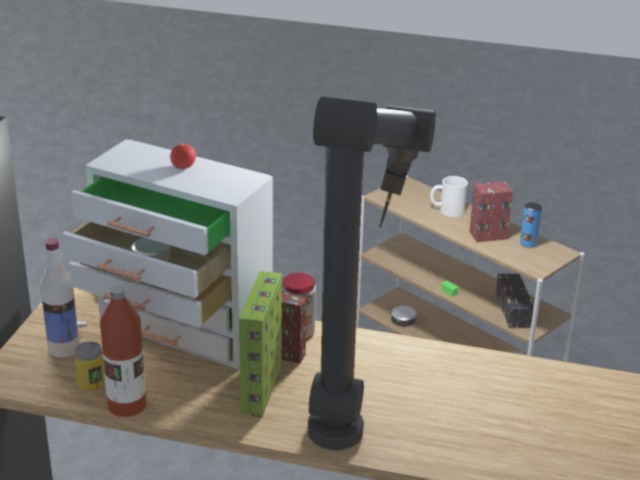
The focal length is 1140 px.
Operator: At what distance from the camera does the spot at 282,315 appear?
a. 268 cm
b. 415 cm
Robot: a.
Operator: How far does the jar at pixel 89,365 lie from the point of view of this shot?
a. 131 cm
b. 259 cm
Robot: b.
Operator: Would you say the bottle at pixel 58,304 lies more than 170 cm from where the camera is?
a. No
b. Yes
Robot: b.
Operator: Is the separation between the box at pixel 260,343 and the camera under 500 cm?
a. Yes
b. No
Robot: a.
